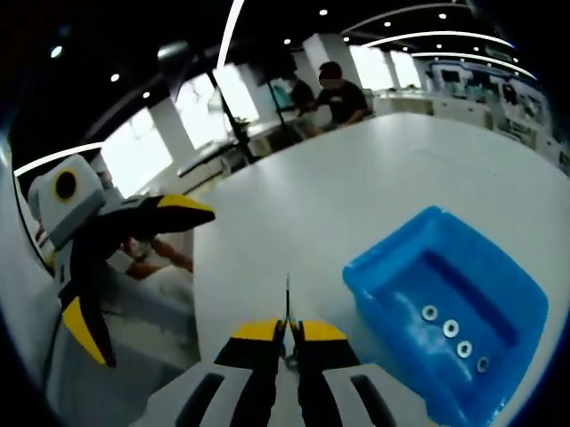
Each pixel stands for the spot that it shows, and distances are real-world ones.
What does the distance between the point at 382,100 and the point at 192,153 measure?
371.4cm

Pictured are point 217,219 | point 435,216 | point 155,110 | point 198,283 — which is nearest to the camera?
point 435,216

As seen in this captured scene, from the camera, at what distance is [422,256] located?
0.529 ft

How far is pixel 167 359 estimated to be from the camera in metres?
0.141

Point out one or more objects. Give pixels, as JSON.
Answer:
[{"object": "container", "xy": [498, 285]}]

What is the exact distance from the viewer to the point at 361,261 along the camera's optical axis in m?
0.136

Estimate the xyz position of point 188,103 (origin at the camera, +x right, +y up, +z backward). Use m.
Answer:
(-2.063, 2.584, -2.897)

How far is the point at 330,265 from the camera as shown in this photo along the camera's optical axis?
0.688ft

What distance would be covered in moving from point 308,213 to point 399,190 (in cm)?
16.1

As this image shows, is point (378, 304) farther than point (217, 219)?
No

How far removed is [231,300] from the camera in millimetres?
216

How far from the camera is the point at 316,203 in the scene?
32.3 cm

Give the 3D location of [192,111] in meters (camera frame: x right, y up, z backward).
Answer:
(-1.973, 2.420, -3.025)

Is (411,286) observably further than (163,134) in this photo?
No

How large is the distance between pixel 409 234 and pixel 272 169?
0.479m

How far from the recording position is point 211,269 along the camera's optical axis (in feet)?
0.905

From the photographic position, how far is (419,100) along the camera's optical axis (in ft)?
5.886

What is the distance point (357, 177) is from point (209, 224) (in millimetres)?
336
